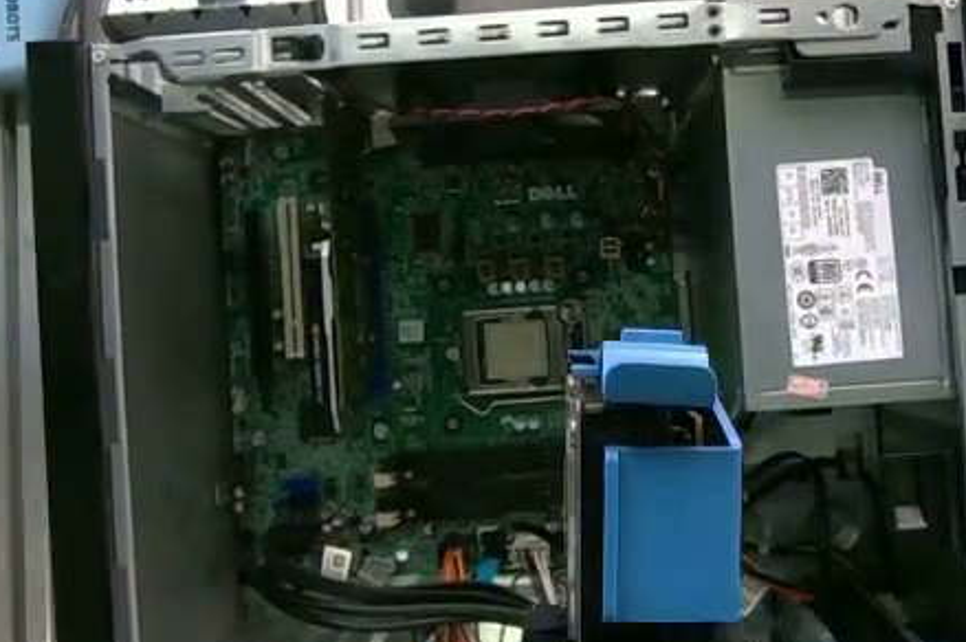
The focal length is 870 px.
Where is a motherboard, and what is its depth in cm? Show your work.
Position in the image: (416, 293)
Opposite edges: (232, 356), (601, 340)
Size in pixels = √((601 - 232)² + (356 - 340)²) = 369 px
Real size ≈ 19.9 cm
Distance from the camera = focal length × real size / size in pixels = 870 × 19.9 / 369 = 46.9 cm
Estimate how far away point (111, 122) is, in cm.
32.3
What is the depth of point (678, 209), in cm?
47.4
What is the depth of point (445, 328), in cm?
47.0
